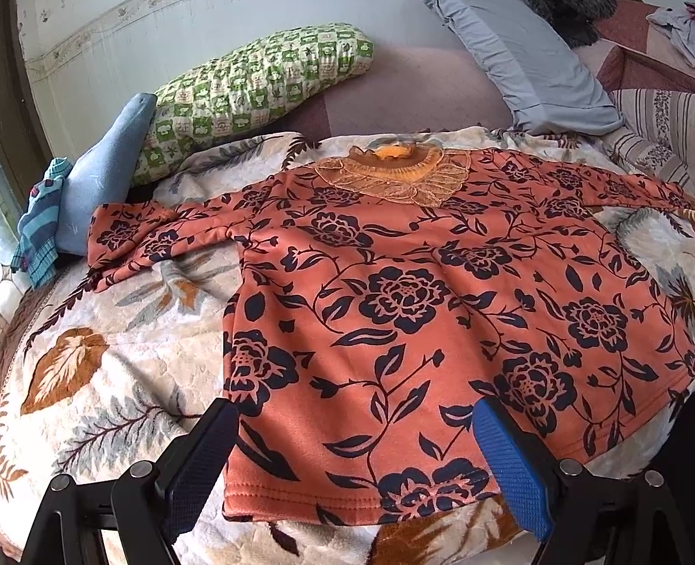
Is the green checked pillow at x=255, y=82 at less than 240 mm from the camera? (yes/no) no
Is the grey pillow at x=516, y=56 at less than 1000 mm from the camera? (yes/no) yes
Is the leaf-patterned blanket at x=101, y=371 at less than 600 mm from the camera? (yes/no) yes
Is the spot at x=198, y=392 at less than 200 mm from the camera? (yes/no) no
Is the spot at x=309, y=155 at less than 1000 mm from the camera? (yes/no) yes
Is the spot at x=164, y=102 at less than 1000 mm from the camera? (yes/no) yes
